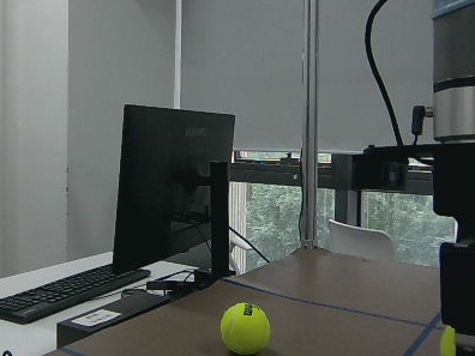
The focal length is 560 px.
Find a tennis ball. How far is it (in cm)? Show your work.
Pixel: (246, 331)
Opposite edges: (233, 306), (256, 351)
Apparent size = √((256 − 233)² + (351 − 306)²) = 51 px
Real size ≈ 6.4 cm
Depth = focal length × real size ÷ apparent size = 560 × 6.4 ÷ 51 = 70.3 cm
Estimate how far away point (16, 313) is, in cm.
115.7
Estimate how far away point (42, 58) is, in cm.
242.4
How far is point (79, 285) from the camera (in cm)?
135.9
